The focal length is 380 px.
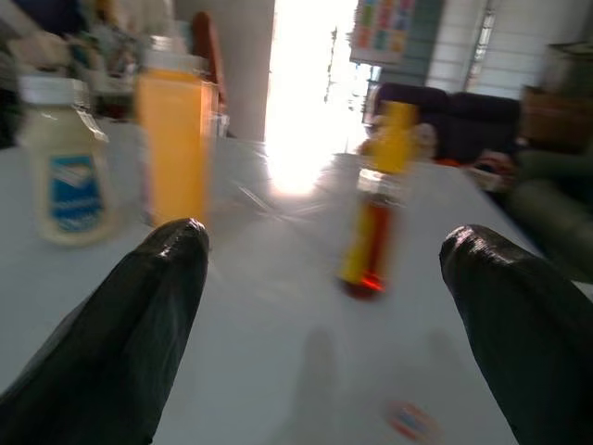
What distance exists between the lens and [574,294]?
6.7 cm

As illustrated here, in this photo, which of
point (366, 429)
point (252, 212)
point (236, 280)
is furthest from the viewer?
point (252, 212)

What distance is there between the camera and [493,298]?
0.078 meters

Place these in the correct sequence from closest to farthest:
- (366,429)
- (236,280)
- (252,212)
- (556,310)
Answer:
1. (556,310)
2. (366,429)
3. (236,280)
4. (252,212)

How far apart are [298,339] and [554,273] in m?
0.188

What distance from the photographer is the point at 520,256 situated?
7.6 cm

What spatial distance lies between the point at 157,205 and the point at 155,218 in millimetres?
15

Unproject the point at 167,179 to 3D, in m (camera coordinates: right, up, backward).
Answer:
(-0.121, 0.036, -0.345)

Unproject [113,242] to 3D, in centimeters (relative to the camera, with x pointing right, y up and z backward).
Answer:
(-16.3, -2.1, -32.9)

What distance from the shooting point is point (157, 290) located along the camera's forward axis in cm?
6.7

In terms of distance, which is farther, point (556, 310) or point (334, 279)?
point (334, 279)

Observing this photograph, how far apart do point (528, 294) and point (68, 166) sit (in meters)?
0.342

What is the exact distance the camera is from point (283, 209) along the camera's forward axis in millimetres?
458

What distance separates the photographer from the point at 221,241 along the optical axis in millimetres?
356

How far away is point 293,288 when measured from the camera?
29.6 centimetres

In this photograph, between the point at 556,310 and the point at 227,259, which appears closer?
the point at 556,310

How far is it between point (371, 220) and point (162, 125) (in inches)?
7.59

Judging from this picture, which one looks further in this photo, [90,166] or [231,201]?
[231,201]

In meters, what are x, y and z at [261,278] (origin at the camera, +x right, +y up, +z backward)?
(-0.030, -0.049, -0.305)

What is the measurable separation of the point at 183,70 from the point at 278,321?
22.2 cm

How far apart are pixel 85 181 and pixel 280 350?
227 mm

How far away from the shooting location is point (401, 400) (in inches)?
7.98

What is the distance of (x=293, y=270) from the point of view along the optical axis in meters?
0.322
